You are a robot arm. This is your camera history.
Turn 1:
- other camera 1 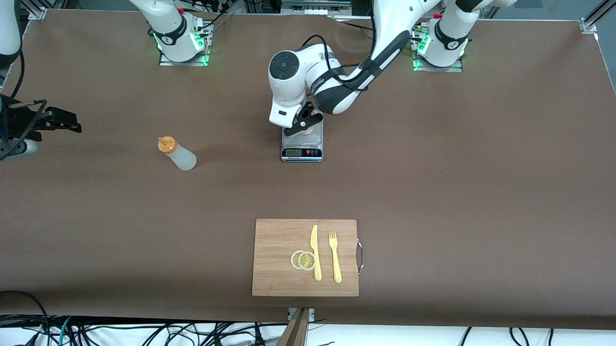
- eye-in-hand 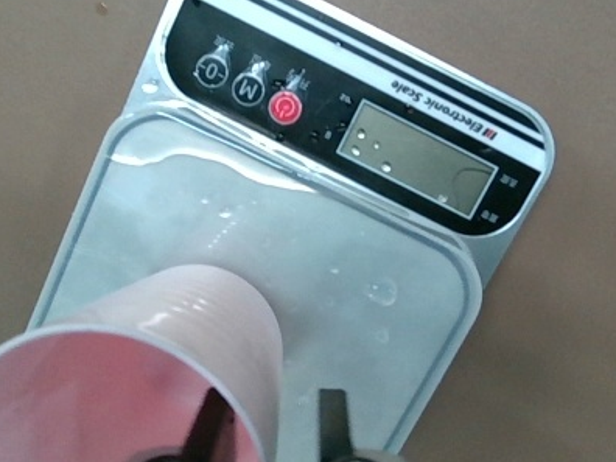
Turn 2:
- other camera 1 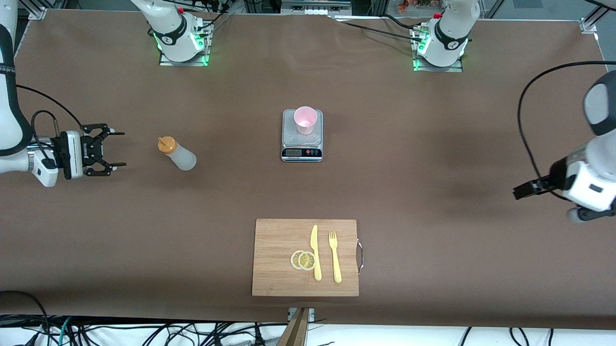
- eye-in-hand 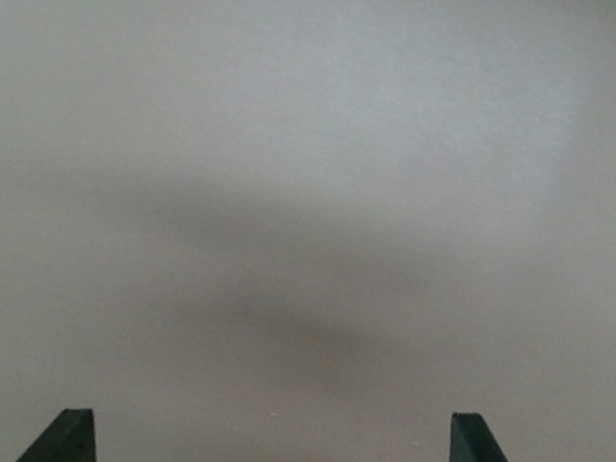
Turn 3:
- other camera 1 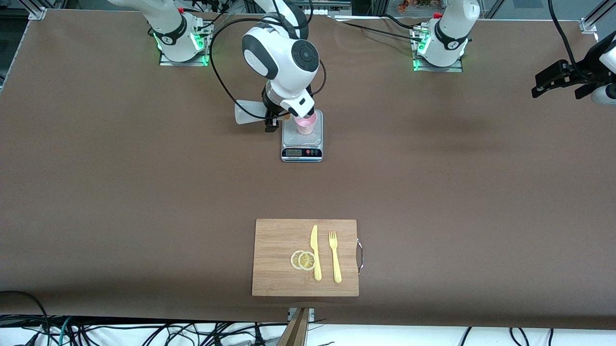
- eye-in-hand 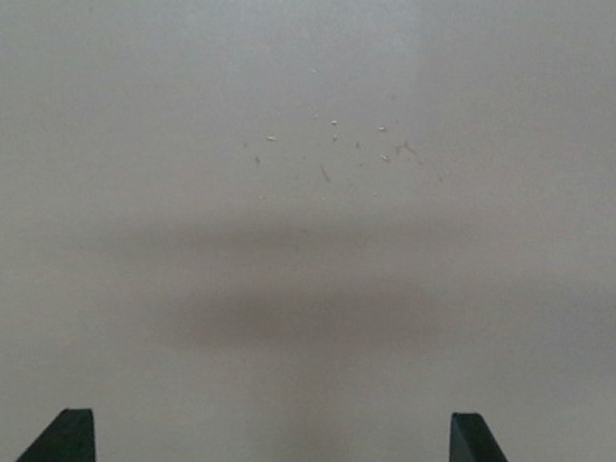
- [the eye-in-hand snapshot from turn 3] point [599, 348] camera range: 661 mm
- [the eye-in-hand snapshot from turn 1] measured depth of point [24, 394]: 171 mm
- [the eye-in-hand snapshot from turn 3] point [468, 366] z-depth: 665 mm
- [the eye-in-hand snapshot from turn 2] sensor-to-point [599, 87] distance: 428 mm
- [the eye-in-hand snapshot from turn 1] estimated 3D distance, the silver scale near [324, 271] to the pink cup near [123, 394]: 81 mm
